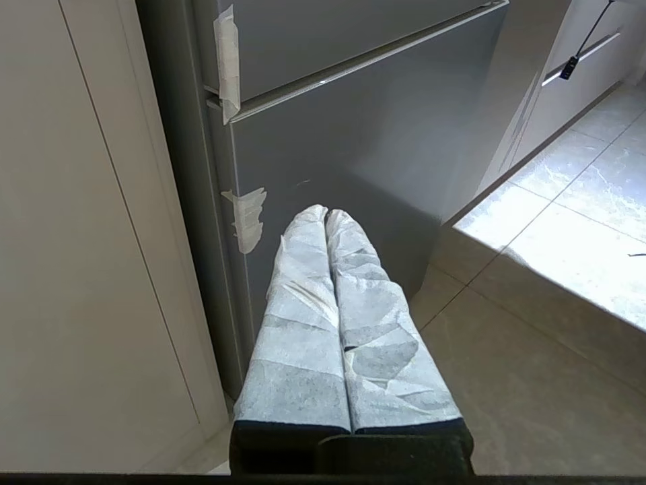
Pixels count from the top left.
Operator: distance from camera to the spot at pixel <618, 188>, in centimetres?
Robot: Estimated at 187.5 cm.
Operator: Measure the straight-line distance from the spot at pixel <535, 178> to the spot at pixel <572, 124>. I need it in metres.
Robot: It comes to 0.552 m.
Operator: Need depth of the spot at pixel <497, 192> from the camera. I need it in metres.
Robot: Roughly 1.806 m.
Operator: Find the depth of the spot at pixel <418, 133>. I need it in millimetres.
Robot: The spot at pixel <418, 133> sits about 801 mm away.
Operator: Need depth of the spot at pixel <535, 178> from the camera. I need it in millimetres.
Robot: 1897 mm.
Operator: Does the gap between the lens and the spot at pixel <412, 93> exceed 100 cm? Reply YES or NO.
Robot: NO
